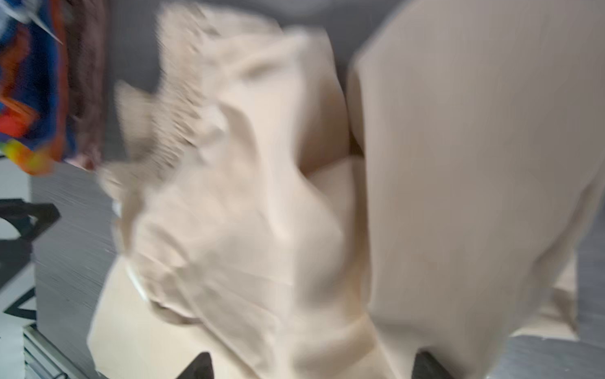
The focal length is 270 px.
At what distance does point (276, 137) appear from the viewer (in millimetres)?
139

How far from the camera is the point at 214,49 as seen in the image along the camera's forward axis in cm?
23.3

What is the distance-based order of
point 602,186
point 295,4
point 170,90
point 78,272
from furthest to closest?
point 78,272
point 170,90
point 295,4
point 602,186

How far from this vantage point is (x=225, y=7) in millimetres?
259

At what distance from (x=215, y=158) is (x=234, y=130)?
0.02m

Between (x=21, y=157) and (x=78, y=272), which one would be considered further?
(x=78, y=272)

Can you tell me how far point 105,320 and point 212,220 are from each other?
1.229 ft

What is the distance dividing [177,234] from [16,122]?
313 mm

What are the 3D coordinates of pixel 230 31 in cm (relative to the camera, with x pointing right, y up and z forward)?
(-5.6, 11.7, 23.1)

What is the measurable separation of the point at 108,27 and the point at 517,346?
51.3cm

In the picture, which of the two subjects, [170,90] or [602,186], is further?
[170,90]

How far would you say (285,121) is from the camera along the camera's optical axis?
5.49 inches

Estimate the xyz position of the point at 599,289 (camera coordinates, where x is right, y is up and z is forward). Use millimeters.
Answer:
(154, -49, 128)

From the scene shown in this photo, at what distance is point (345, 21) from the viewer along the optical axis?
20.0 centimetres

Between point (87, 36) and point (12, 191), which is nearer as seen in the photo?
point (87, 36)

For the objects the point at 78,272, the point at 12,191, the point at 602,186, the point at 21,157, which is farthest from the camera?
the point at 12,191

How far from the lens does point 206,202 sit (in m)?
0.17

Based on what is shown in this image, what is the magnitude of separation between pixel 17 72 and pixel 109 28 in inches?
4.26

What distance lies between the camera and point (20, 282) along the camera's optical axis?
1.897 feet

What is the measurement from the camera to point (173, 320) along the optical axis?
169 millimetres

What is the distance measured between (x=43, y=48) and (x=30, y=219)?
0.19 m

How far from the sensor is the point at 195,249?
166 millimetres

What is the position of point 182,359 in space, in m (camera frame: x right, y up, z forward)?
(-0.136, -0.184, 0.313)
